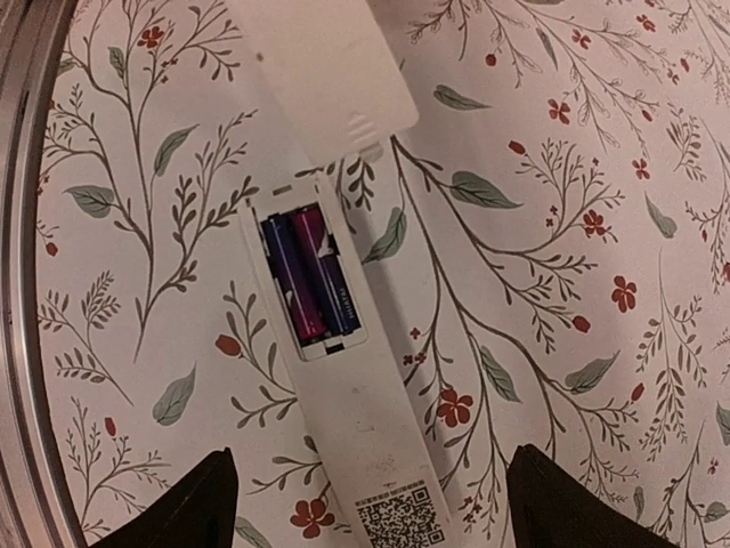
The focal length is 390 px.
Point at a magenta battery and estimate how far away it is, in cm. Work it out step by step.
Pixel: (280, 239)
Opposite edges: (271, 216), (313, 341)
Size in pixels = sqrt((313 - 271)**2 + (341 - 216)**2) = 132 px
Actual size ~ 4.5 cm
Depth = focal length * actual size / size in pixels = 390 * 4.5 / 132 = 13.3 cm
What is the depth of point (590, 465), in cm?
14.3
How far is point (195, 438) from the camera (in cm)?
13.8
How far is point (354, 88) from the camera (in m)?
0.068
